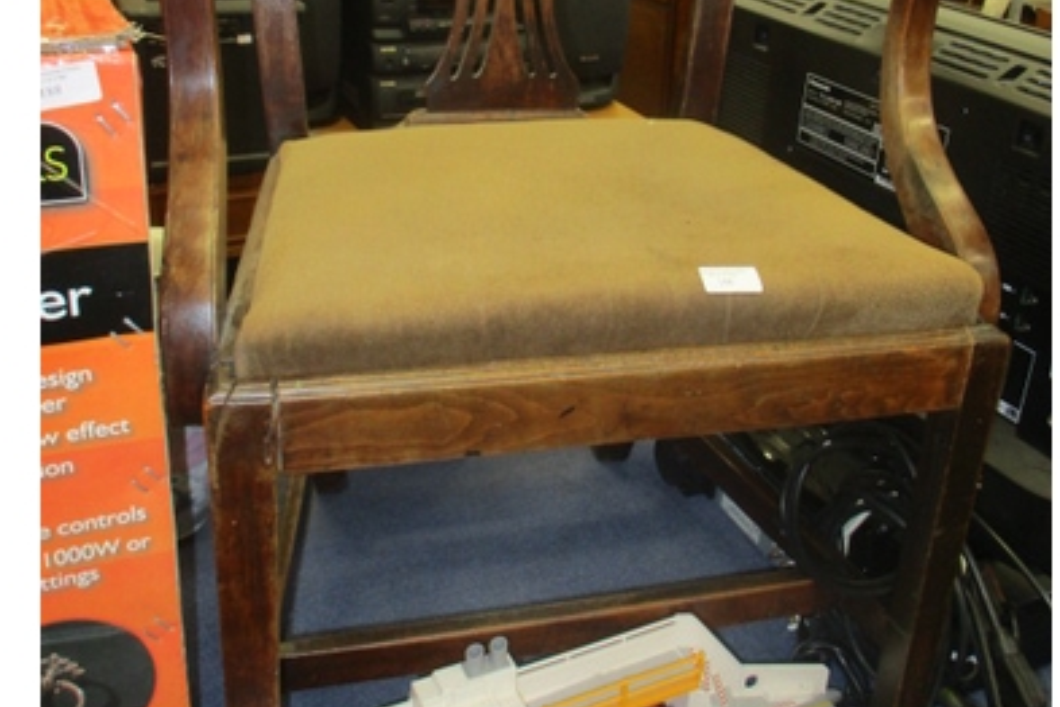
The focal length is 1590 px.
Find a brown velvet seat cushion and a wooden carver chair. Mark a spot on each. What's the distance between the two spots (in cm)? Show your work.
Brown velvet seat cushion: pixel (567, 249), depth ≈ 111.8 cm
Wooden carver chair: pixel (540, 192), depth ≈ 120.7 cm
Offset across the image ≈ 4.4 cm
Depth offset = 120.7 - 111.8 = 8.9 cm
Distance = √(offset across the image² + depth offset²) = √(4.4² + 8.9²) = 9.9 cm
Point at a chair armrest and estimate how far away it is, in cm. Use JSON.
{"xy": [190, 111], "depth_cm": 111.0}
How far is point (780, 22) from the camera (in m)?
1.608
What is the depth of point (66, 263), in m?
1.056
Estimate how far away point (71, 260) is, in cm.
105.7
